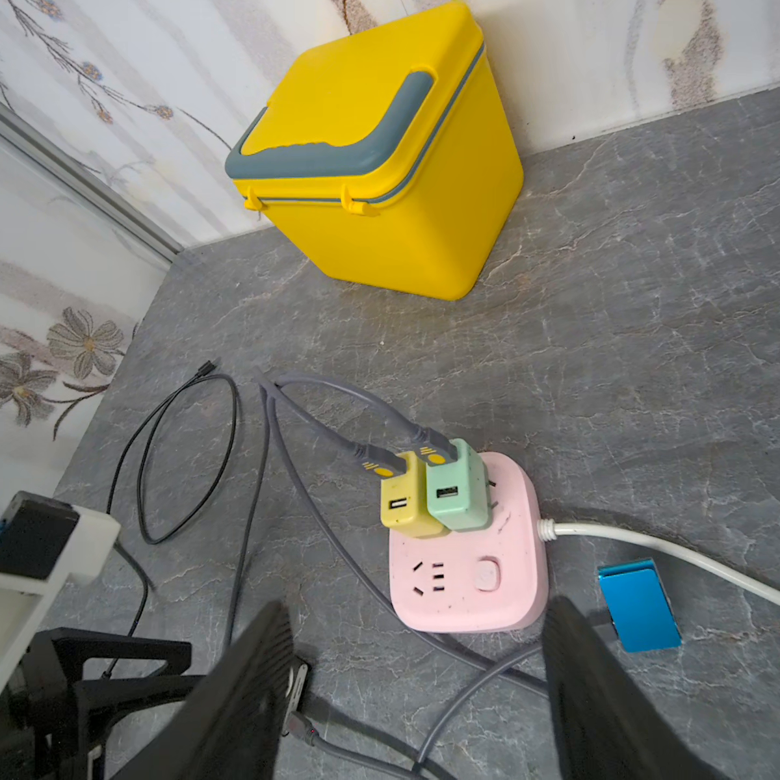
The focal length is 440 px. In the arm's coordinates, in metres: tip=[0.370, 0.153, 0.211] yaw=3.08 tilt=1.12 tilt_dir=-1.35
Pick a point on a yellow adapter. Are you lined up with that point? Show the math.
Yellow adapter: pixel (406, 503)
Spot straight below the gripper: (590, 667)
Error right in the picture ≈ -0.071 m
Error up in the picture ≈ 0.072 m
Picture right, in the arm's axes = (cos(yaw), sin(yaw)) = (cos(3.08), sin(3.08)) = (-0.998, 0.062)
Picture up, in the arm's axes = (-sin(yaw), cos(yaw)) = (-0.062, -0.998)
Move = error right × picture right + error up × picture up = -0.071 × (-0.998, 0.062) + 0.072 × (-0.062, -0.998) = (0.066, -0.076) m
Goal = tip + move = (0.370, 0.153) + (0.066, -0.076) = (0.436, 0.077) m
Length of the move = √(0.066² + (-0.076)²) = 0.101 m
Lined up (within 0.02 m)? 0.101 ≥ 0.02, so no
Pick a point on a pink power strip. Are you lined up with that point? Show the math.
Pink power strip: pixel (469, 595)
Spot straight below the gripper: (590, 667)
Error right in the picture ≈ -0.054 m
Error up in the picture ≈ 0.033 m
Picture right, in the arm's axes = (cos(yaw), sin(yaw)) = (cos(3.08), sin(3.08)) = (-0.998, 0.062)
Picture up, in the arm's axes = (-sin(yaw), cos(yaw)) = (-0.062, -0.998)
Move = error right × picture right + error up × picture up = -0.054 × (-0.998, 0.062) + 0.033 × (-0.062, -0.998) = (0.052, -0.036) m
Goal = tip + move = (0.370, 0.153) + (0.052, -0.036) = (0.422, 0.117) m
Length of the move = √(0.052² + (-0.036)²) = 0.063 m
Lined up (within 0.02 m)? 0.063 ≥ 0.02, so no
